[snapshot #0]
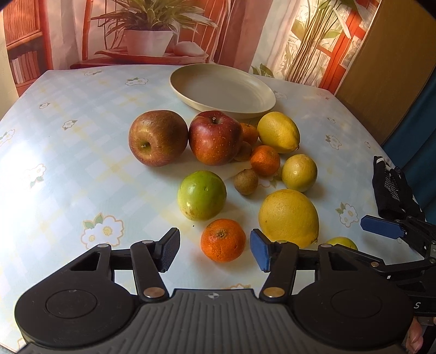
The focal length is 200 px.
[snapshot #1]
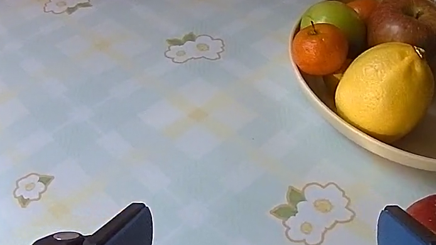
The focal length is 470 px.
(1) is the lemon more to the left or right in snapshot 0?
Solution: right
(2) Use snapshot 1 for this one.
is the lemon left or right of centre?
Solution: right
